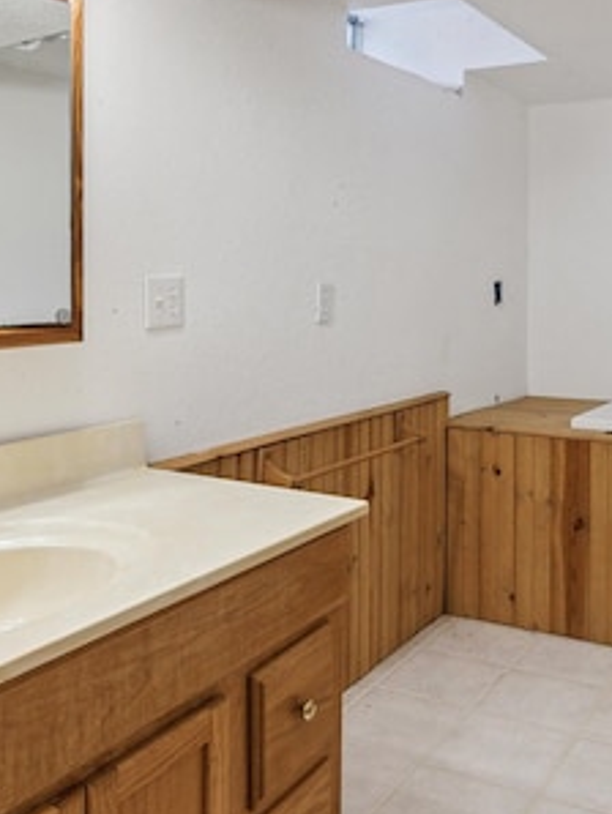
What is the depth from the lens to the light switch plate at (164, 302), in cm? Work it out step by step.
Edges: (164, 273), (164, 331)
Physical size parallel to the image plane: about 12.8 cm
Apparent size = 331 - 273 = 58 px
Focal length: about 870 px
Depth = focal length * physical size / apparent size = 870 * 12.8 / 58 = 192.0 cm
